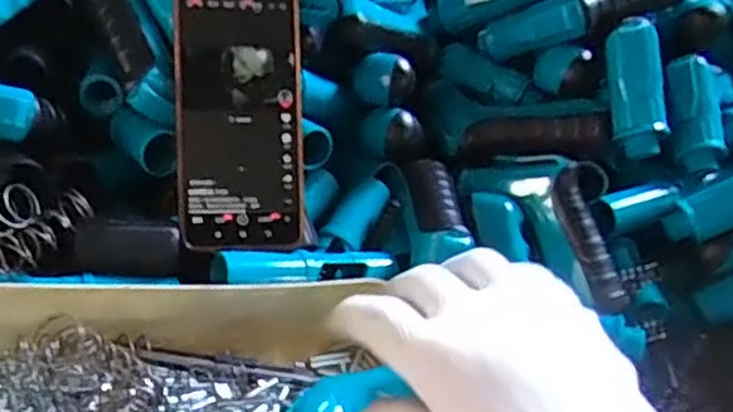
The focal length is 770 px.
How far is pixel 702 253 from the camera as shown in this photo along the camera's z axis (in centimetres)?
59.0

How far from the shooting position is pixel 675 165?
0.609m

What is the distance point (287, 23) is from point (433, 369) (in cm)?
26.4

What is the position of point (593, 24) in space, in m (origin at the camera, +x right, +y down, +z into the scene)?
(0.146, -0.120, 0.567)

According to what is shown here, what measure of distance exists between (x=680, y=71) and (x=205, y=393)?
1.365 ft

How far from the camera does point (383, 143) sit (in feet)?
1.797

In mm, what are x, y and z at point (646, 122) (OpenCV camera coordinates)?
(175, -52, 550)

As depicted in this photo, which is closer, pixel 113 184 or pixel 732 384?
pixel 113 184

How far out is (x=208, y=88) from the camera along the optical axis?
45.9cm

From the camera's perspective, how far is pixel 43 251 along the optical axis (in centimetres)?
41.1

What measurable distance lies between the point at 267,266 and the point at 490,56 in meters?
0.268

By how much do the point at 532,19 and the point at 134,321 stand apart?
1.159ft

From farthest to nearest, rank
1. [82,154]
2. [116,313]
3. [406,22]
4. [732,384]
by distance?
[406,22]
[732,384]
[82,154]
[116,313]

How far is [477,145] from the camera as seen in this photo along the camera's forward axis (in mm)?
581

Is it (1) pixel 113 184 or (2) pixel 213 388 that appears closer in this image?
(2) pixel 213 388

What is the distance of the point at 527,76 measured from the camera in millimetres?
620

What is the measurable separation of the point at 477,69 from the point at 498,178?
103mm

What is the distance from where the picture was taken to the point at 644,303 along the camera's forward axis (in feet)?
1.769

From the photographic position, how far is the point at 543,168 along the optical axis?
552 millimetres

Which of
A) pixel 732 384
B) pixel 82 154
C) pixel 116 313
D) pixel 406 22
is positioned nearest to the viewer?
pixel 116 313

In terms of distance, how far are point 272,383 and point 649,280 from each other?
26.2 centimetres

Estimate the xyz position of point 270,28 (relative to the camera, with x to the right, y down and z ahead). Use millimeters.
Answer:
(-61, -109, 477)

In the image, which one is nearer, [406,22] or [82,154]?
[82,154]
